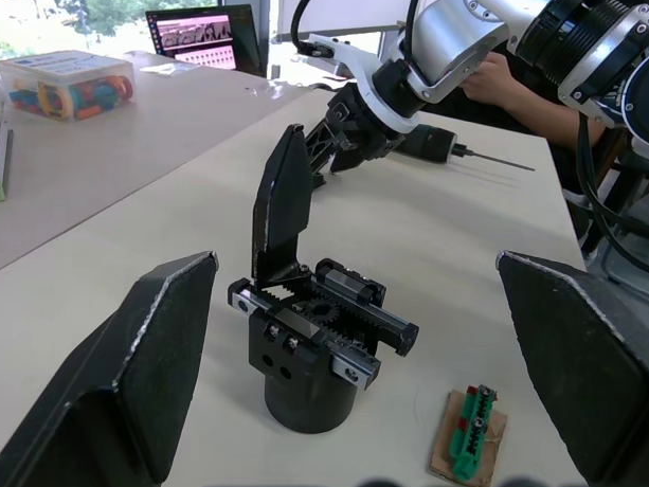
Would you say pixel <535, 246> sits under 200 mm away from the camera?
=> No.
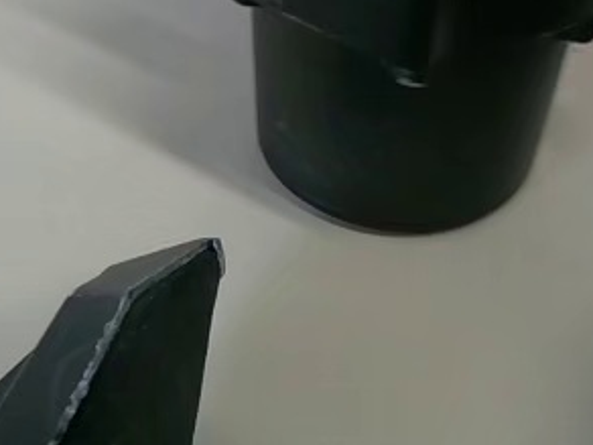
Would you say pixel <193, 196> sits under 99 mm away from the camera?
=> No.
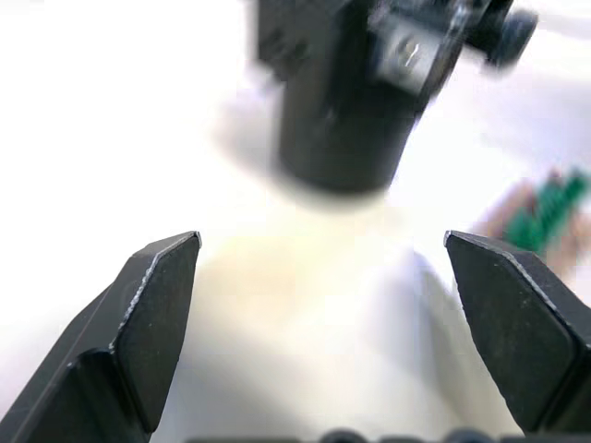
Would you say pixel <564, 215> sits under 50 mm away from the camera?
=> No.
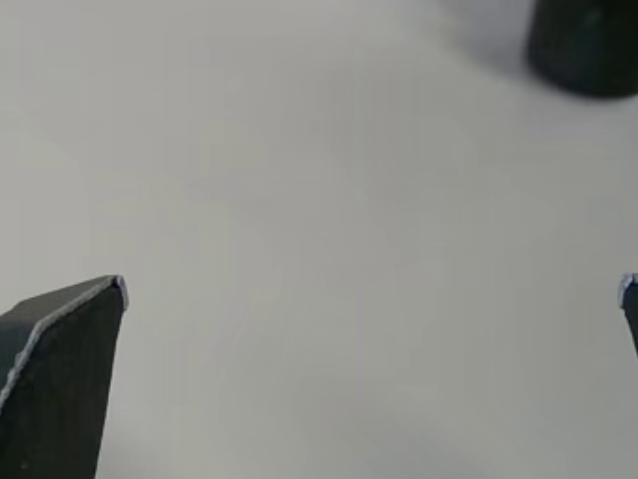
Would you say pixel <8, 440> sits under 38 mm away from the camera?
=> No.
